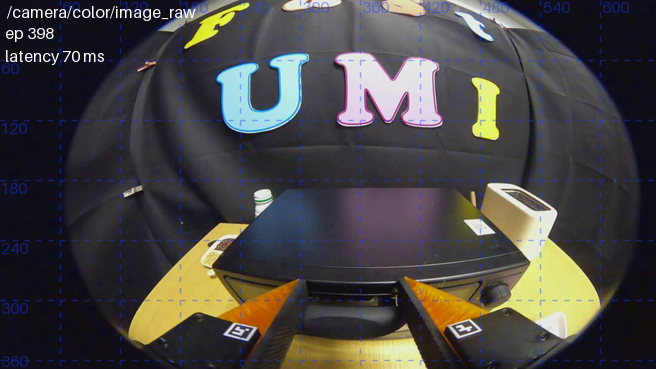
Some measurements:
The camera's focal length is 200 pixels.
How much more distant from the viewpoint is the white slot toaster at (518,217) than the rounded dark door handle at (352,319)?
164 mm more distance.
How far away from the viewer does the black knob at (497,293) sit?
About 113 mm from the camera.
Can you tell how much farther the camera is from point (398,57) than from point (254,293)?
About 362 mm.
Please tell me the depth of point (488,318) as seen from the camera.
46 mm from the camera.
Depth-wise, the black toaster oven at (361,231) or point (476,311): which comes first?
The nearer one is point (476,311).
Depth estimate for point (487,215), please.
Point (487,215) sits about 406 mm away.
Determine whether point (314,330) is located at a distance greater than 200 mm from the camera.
nope
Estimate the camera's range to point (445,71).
530 mm, roughly.
